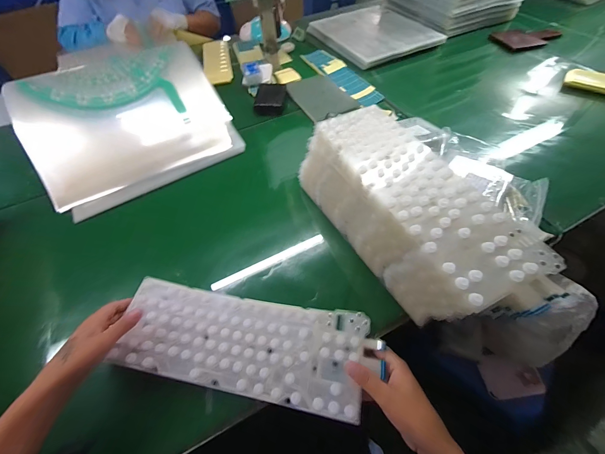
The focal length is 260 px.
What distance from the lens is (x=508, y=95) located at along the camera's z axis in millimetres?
1077

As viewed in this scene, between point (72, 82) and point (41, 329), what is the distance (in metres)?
0.55

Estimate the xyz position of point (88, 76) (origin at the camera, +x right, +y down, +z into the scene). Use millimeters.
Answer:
(-495, -347, 596)

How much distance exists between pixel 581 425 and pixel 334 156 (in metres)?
0.73

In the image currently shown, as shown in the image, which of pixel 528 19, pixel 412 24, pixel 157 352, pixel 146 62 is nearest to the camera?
pixel 157 352

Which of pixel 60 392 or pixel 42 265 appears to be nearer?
pixel 60 392

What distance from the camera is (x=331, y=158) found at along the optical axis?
41.5cm

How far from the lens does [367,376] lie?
11.78 inches

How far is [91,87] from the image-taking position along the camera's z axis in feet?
1.93

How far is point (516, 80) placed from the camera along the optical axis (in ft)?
3.50

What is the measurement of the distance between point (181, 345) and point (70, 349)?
120 millimetres

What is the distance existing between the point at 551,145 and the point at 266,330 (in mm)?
1227

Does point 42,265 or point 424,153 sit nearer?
point 424,153

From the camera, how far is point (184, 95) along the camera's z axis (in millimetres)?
632

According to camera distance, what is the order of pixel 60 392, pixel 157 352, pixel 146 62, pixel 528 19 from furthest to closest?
pixel 528 19 → pixel 146 62 → pixel 157 352 → pixel 60 392

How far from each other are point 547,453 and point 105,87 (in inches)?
47.90

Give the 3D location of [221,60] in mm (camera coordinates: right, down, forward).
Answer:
(-342, -708, 1094)

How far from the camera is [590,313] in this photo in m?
0.48

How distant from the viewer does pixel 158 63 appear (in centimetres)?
62.5

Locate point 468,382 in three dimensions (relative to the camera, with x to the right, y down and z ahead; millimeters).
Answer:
(386, 361, 595)

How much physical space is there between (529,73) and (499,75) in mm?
111

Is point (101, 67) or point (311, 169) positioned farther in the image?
point (101, 67)

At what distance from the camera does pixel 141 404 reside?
0.35 meters
